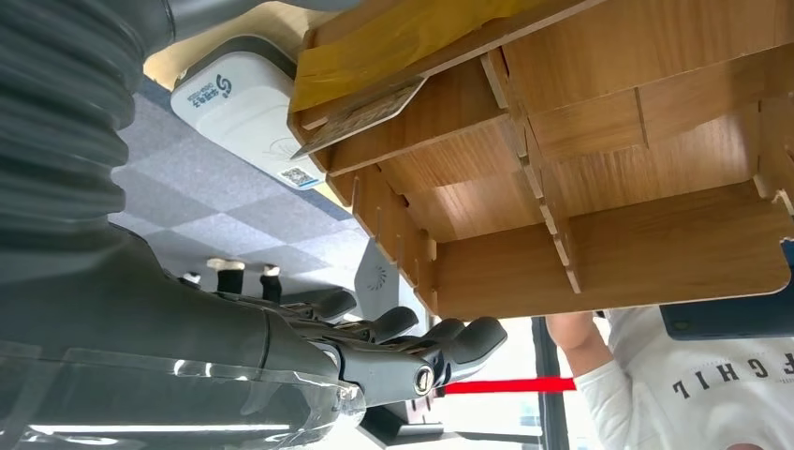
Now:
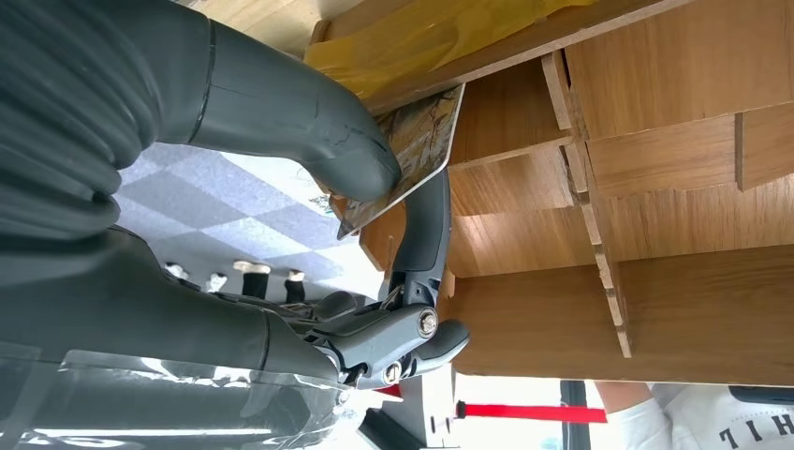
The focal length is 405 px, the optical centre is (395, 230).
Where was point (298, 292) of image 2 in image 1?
[274, 286]
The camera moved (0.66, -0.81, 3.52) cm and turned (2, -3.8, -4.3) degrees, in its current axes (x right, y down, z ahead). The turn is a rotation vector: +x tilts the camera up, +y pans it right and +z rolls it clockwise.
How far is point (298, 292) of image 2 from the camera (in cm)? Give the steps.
In image 1: (274, 286)
Lens distortion: small
With the camera's turn undone = (274, 286) rotated by (-2, 3.8, 4.3) degrees = (298, 291)
Parallax in y = 291 - 292 = -1 px, too small to triangulate
Depth by eye ~ 310.1 cm
